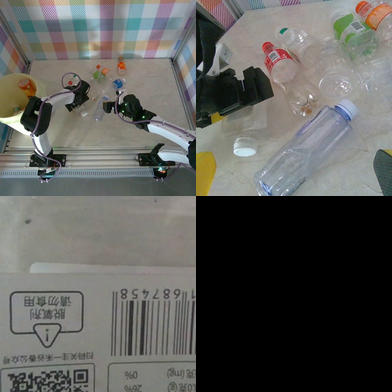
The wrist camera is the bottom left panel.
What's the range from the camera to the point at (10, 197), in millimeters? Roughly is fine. It's roughly 114 millimetres from the lens.
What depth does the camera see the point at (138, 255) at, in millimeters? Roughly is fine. Maybe 117 millimetres.
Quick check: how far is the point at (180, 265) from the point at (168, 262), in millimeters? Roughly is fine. They're about 4 millimetres apart.
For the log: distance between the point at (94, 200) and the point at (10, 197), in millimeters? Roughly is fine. Just about 27 millimetres.
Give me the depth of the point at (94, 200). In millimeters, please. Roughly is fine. The camera is 115 millimetres from the point at (94, 200).
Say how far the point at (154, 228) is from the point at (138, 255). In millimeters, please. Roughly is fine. My estimate is 11 millimetres.
